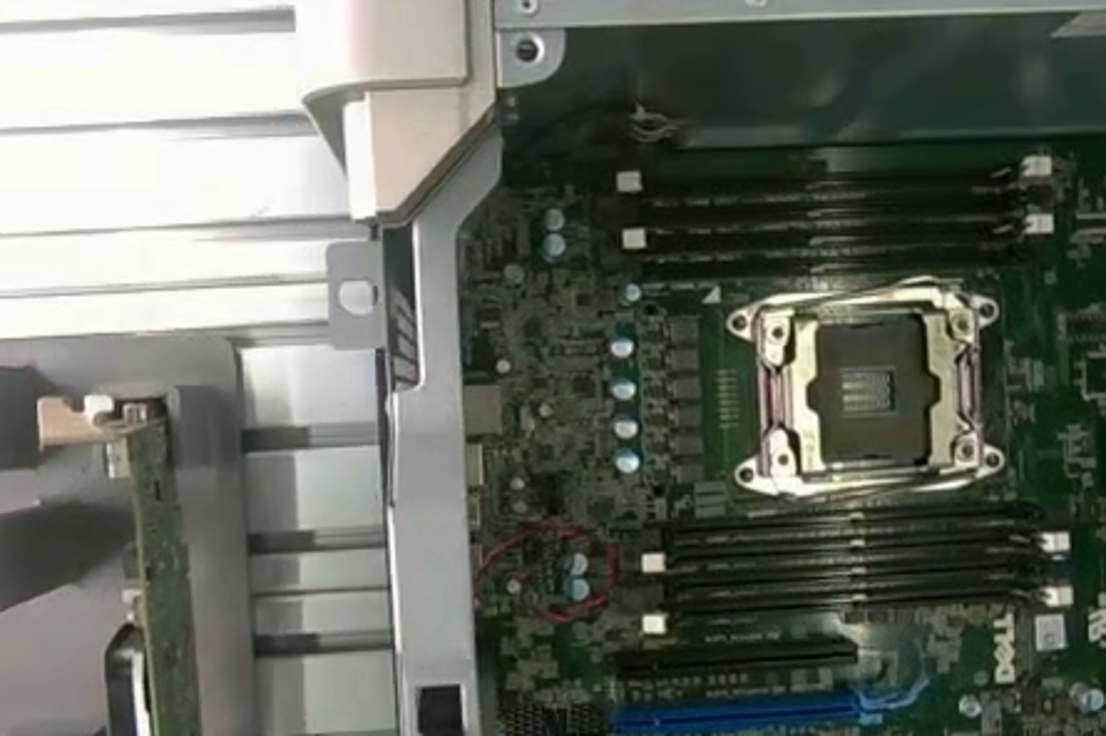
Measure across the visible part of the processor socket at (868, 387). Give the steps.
Actual span ≈ 8.1 cm
Edge pixels: (760, 393), (978, 382)
Span in pixels = √((978 - 760)² + (393 - 382)²) = 218 px
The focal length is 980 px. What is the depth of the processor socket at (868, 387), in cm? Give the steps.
Distance from the camera = focal length · actual span / span in pixels = 980 · 8.1 / 218 = 36.4 cm
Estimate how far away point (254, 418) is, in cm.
37.5
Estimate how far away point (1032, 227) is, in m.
0.34
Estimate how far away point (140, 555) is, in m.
0.29
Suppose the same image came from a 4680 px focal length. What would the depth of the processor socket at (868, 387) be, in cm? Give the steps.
Distance from the camera = focal length · actual span / span in pixels = 4680 · 8.1 / 218 = 173.9 cm
